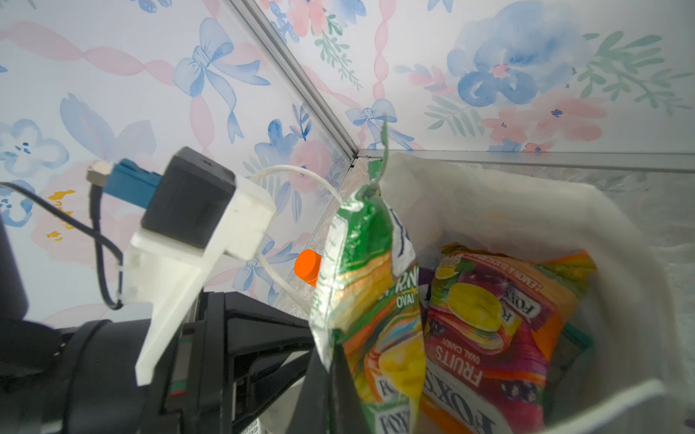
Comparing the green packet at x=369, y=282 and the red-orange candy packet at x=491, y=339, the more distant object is the red-orange candy packet.
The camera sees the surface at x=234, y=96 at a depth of 0.495 m.
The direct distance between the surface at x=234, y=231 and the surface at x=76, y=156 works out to 0.443 m.
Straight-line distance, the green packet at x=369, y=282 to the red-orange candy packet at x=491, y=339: 0.159 m.
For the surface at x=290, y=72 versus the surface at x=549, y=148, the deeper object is the surface at x=290, y=72.
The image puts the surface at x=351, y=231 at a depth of 0.082 m.
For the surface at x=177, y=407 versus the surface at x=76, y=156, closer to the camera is the surface at x=177, y=407.
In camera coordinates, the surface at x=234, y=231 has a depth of 0.104 m.
